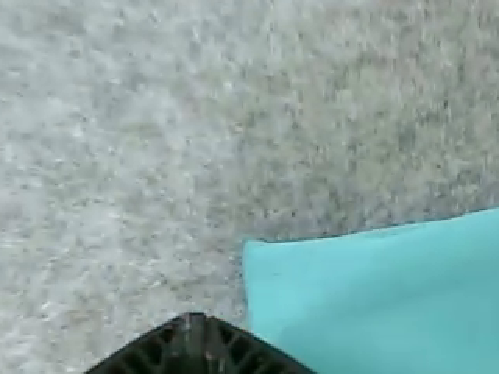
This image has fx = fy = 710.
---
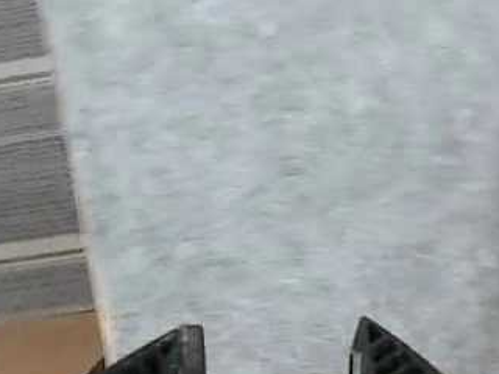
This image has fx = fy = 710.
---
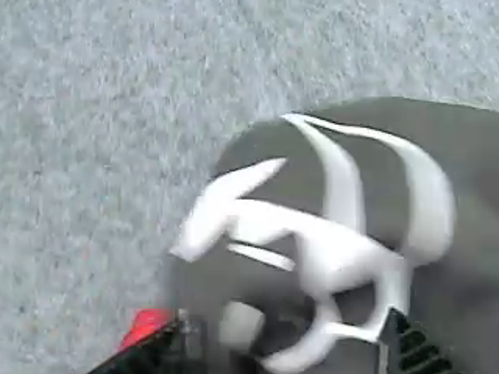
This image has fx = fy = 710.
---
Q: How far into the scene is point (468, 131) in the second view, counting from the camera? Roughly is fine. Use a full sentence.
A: The distance from the camera to point (468, 131) in the second view is 22 cm.
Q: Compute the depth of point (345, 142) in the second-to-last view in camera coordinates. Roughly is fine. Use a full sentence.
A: The distance from the camera to point (345, 142) in the second-to-last view is 22 cm.
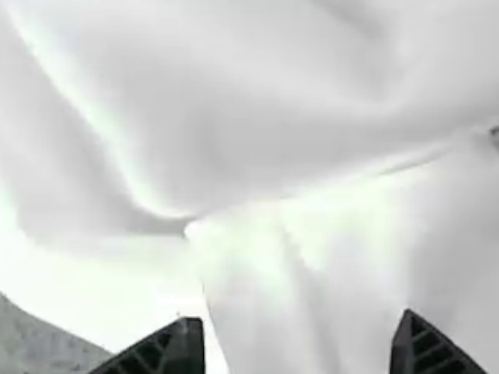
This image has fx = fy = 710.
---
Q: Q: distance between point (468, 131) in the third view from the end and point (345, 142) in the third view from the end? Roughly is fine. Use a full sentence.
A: The direct distance between point (468, 131) in the third view from the end and point (345, 142) in the third view from the end works out to 4 cm.
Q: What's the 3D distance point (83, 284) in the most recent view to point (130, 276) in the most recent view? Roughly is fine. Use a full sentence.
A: A straight line from point (83, 284) in the most recent view to point (130, 276) in the most recent view would be 1 cm long.
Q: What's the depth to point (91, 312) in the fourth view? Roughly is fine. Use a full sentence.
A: Along the camera's viewing axis, point (91, 312) in the fourth view is 17 cm out.
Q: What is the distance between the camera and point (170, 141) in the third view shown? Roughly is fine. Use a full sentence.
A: The z-distance from the camera to point (170, 141) in the third view shown is 30 cm.
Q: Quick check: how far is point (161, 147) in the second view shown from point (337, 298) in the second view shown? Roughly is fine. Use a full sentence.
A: Going straight from point (161, 147) in the second view shown to point (337, 298) in the second view shown covers 7 cm.
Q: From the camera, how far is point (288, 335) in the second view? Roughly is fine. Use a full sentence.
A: Along the camera's viewing axis, point (288, 335) in the second view is 22 cm out.
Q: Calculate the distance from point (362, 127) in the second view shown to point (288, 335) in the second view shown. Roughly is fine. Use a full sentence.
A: Measured point to point, point (362, 127) in the second view shown and point (288, 335) in the second view shown are 7 cm apart.
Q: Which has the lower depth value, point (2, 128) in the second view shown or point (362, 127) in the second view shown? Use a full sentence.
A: Between point (2, 128) in the second view shown and point (362, 127) in the second view shown, the one closer to the camera is point (362, 127) in the second view shown.
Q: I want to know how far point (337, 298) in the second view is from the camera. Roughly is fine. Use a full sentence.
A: From where the picture was taken, point (337, 298) in the second view is about 22 cm away.
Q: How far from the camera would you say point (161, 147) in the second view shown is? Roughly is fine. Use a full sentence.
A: Relative to the camera, point (161, 147) in the second view shown sits at a depth of 22 cm.
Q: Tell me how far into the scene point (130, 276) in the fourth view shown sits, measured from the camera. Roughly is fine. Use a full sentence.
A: In camera coordinates, point (130, 276) in the fourth view shown has a depth of 17 cm.
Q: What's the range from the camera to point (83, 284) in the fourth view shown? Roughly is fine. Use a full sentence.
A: The estimated depth of point (83, 284) in the fourth view shown from the camera is 17 cm.
